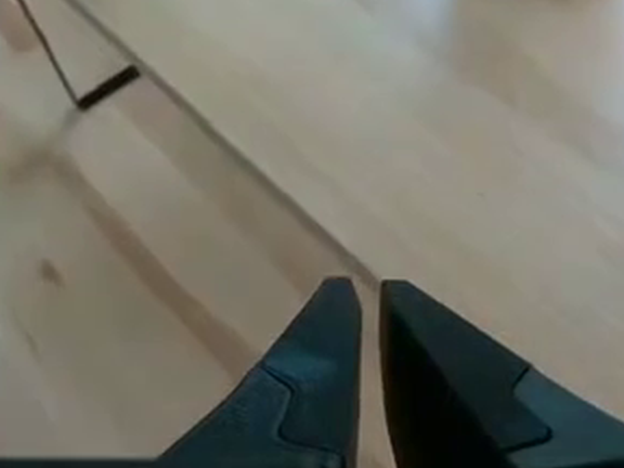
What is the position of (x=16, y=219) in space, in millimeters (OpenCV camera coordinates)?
(-172, -8, 410)

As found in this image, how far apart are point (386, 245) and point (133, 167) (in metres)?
0.251

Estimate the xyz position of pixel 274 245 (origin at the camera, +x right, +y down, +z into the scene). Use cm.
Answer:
(-2.1, 0.6, 38.6)

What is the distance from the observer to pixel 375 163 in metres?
0.228

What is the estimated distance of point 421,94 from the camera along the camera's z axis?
24.1 centimetres

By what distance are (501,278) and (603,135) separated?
0.209 feet

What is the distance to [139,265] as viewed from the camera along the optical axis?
0.387 m

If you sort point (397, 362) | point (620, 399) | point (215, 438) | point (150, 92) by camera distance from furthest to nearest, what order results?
1. point (150, 92)
2. point (620, 399)
3. point (397, 362)
4. point (215, 438)

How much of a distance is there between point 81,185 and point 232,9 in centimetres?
19.0

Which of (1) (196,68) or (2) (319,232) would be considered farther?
(1) (196,68)

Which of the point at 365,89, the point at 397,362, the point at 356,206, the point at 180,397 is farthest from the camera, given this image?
the point at 180,397

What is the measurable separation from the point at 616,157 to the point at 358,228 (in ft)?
0.279

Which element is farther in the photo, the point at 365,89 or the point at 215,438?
the point at 365,89

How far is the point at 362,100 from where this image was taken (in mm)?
243

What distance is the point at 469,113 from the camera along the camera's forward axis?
0.235 metres

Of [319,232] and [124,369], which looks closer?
[319,232]

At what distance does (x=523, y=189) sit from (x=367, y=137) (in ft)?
0.174

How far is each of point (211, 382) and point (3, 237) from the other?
15.6 cm

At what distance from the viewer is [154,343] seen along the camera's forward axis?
362 millimetres

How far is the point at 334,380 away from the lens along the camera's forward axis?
7.3cm

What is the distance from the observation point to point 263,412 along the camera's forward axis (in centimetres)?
6.6

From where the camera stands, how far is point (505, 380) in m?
0.073

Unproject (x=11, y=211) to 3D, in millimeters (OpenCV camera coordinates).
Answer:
(-176, -14, 414)
